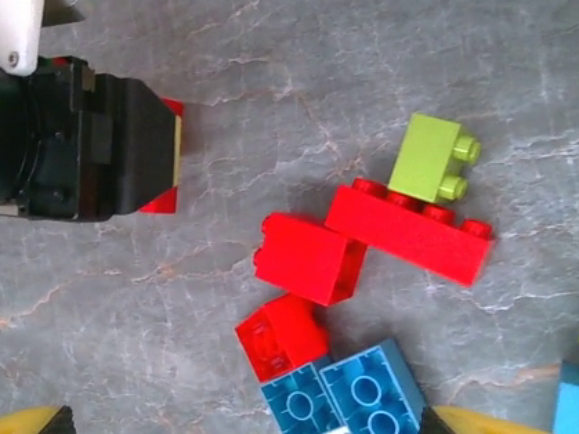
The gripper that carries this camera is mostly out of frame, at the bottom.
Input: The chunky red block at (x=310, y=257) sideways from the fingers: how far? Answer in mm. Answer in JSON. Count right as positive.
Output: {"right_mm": 29}
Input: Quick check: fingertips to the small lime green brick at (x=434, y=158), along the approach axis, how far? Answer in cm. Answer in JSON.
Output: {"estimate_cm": 13.1}
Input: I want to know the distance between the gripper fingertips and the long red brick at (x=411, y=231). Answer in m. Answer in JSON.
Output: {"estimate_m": 0.141}
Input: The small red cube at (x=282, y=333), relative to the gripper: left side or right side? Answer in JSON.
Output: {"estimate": "right"}
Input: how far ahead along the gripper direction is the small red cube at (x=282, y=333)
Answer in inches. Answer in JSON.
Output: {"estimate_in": 5.1}
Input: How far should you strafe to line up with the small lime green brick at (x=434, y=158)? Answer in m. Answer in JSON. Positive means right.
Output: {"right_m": 0.074}
